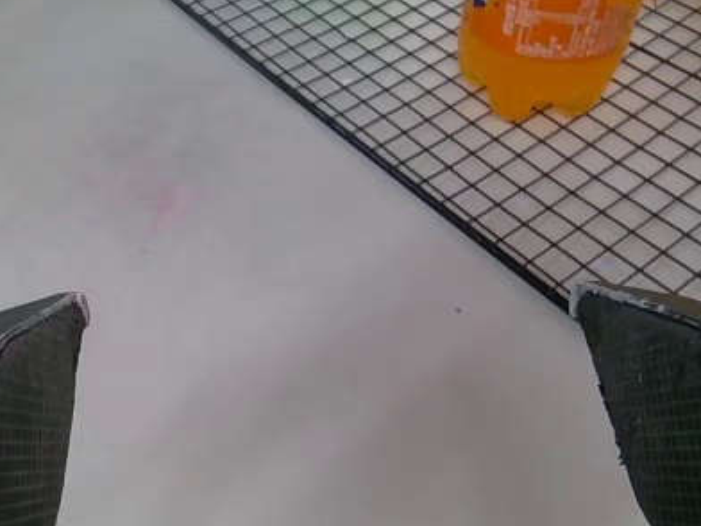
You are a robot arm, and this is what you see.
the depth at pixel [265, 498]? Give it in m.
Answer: 0.200 meters
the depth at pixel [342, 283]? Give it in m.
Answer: 0.248 meters
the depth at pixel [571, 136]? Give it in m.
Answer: 0.294 meters
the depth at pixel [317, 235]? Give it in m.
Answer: 0.263 meters
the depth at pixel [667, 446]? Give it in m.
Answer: 0.084 meters
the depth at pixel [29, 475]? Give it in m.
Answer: 0.074 meters
